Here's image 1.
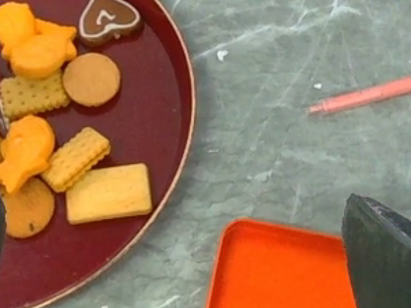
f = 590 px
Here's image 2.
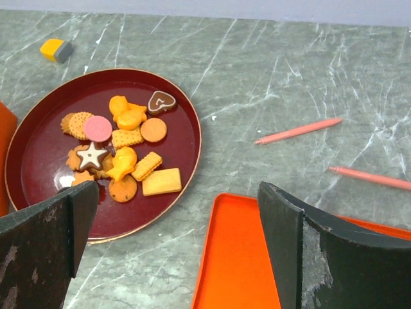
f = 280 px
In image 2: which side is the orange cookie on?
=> left
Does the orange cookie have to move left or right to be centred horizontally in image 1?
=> right
